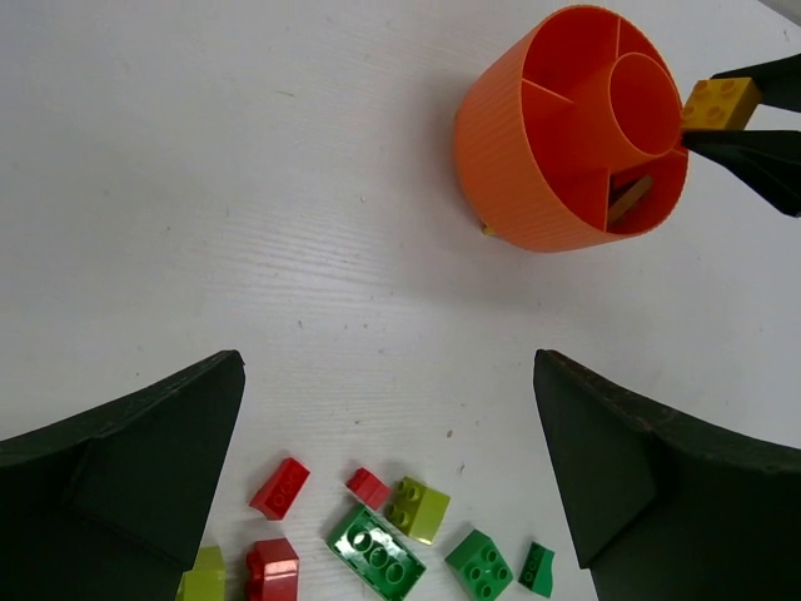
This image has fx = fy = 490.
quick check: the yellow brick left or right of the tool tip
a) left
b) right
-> b)
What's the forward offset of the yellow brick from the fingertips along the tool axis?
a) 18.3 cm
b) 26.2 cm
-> a)
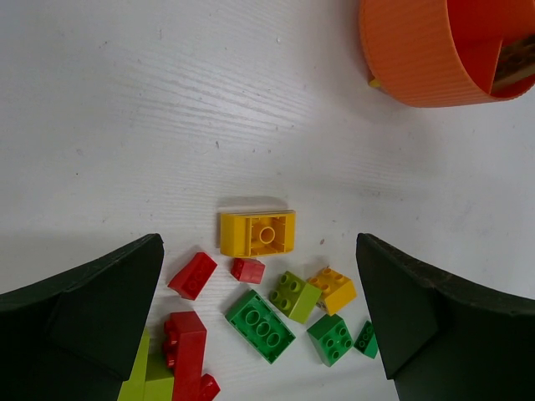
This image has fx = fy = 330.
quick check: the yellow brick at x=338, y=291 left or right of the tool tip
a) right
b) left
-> a)
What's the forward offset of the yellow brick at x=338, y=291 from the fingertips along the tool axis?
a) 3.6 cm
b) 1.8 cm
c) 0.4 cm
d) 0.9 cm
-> a)
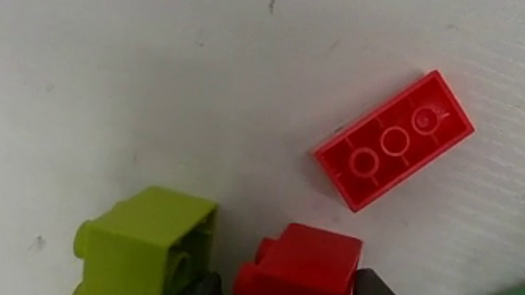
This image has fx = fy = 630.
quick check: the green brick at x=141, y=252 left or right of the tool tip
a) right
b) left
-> b)
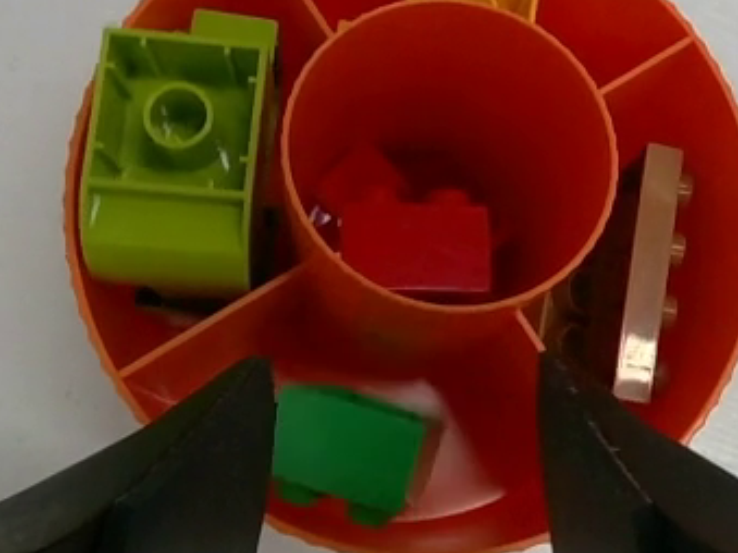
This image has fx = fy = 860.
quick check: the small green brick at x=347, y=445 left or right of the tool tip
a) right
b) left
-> b)
